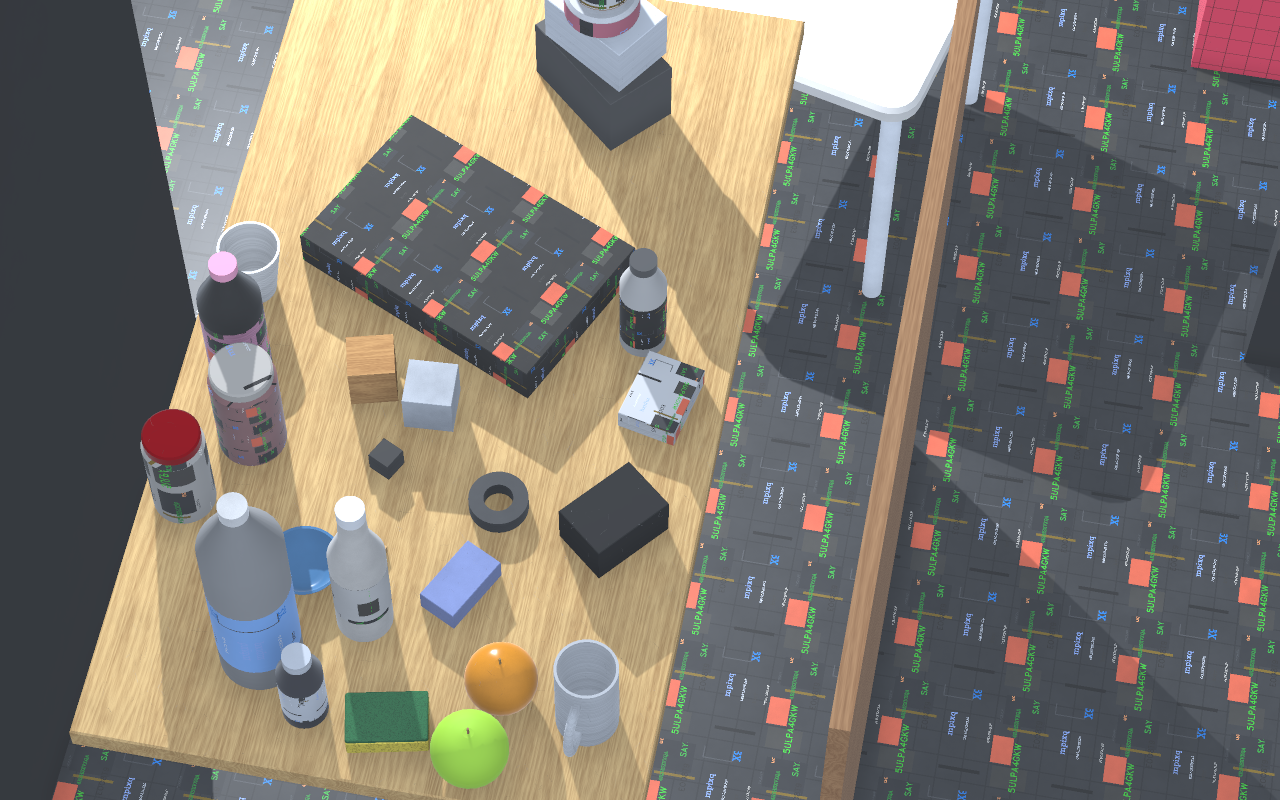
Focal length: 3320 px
The camera sees the sponge at <387, 721> at a depth of 3.38 meters.
The range from the camera to the bottle at <642, 304> is 3.55 meters.
The distance from the camera to the point at <437, 432> is 3.59 meters.
The distance from the camera to the jar at <178, 466> is 3.43 meters.
